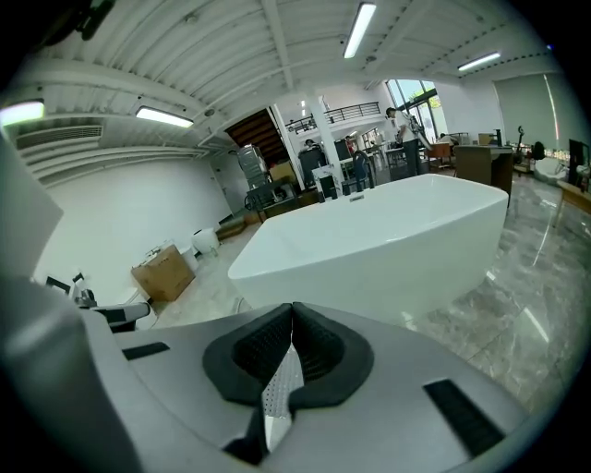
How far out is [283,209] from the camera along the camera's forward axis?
3423mm

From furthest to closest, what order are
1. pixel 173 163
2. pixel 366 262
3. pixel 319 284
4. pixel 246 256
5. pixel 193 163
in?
1. pixel 193 163
2. pixel 173 163
3. pixel 246 256
4. pixel 319 284
5. pixel 366 262

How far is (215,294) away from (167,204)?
2.50 metres

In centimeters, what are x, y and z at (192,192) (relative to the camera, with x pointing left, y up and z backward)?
(270.0, 110.7, -319.8)

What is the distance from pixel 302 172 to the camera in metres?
3.40

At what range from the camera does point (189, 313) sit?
1191 mm

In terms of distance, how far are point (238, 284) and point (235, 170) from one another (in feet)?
17.41

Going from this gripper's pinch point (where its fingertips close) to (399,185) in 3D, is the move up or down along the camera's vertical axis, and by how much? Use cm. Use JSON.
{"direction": "up", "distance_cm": 40.8}

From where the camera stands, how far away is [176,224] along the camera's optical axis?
2560 millimetres

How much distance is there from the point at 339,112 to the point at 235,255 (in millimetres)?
9206

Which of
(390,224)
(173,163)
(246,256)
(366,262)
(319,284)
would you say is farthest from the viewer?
(173,163)

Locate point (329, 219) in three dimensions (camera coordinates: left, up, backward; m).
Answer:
(-0.263, 0.104, -0.985)

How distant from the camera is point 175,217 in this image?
2.57 meters

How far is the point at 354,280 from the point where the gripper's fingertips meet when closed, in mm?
422

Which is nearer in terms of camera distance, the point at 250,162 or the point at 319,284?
the point at 319,284

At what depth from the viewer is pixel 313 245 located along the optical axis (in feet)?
3.50

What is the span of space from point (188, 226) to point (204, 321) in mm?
2674

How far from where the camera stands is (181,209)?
2.77 metres

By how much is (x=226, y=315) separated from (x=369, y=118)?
1024.0 cm

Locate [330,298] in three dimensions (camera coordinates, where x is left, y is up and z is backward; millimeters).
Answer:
(-144, -253, -501)

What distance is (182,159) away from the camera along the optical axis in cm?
293.7

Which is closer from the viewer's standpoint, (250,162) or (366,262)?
(366,262)

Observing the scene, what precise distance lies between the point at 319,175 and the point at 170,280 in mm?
3111

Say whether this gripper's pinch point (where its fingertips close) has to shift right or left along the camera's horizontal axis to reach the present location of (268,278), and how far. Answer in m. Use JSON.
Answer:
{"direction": "left", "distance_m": 0.081}

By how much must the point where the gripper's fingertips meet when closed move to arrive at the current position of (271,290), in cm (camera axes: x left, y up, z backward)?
(7.7, -16.6, -40.3)

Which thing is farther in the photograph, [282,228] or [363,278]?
[282,228]

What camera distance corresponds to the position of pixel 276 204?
10.519 ft
